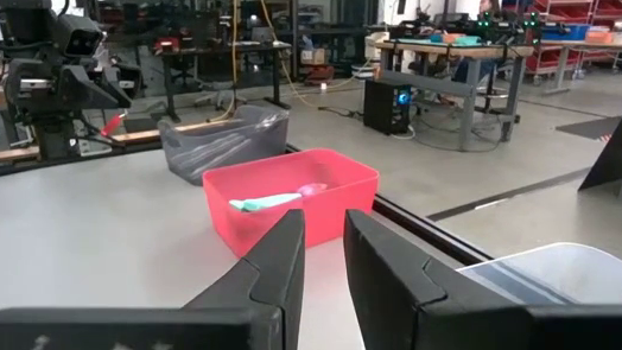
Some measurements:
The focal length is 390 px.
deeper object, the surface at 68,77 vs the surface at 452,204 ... the surface at 452,204
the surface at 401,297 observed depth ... 0.07 metres
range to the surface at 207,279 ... 0.35 metres
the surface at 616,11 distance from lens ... 4.66 metres
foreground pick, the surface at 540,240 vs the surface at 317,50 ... the surface at 540,240
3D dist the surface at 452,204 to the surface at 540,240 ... 0.46 metres
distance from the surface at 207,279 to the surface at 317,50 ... 4.06 metres
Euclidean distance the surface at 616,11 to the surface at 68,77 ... 6.07 metres
